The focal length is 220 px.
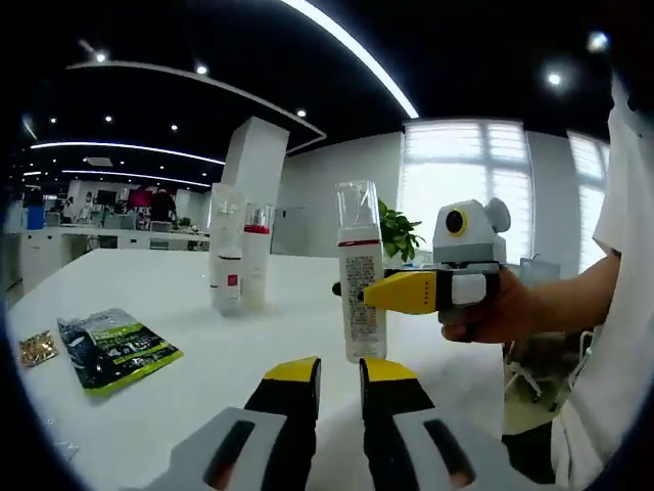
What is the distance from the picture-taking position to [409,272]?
0.132 metres

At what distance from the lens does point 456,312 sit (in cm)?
15.8

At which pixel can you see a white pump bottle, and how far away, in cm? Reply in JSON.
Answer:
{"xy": [360, 271], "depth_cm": 13.7}

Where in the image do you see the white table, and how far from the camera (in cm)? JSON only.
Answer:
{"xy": [194, 408], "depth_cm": 9.3}

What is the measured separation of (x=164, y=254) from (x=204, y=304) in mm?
589

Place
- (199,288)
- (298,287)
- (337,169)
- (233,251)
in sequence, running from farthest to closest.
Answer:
1. (337,169)
2. (298,287)
3. (199,288)
4. (233,251)

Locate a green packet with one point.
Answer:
(118, 348)

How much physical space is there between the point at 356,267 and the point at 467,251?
12.5cm

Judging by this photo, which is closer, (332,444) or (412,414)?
(412,414)

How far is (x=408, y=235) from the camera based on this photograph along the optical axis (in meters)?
1.077

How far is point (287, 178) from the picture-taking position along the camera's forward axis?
147.78 inches

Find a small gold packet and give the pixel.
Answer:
(39, 346)

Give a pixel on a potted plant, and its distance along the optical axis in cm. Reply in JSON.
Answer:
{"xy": [400, 233], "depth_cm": 106.3}

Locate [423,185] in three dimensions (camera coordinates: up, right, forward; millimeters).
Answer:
(873, 1037, 2328)

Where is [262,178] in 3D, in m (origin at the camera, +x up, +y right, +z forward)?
(1.090, -1.011, 2.669)

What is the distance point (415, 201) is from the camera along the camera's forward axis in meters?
2.392

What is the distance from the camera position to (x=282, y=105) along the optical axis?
2.395m

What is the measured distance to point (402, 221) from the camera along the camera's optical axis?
42.41 inches

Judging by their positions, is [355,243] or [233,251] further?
[233,251]

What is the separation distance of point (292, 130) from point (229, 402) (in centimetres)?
370.4

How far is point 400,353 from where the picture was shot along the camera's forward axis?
23.1 centimetres

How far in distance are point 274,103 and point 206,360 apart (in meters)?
3.075
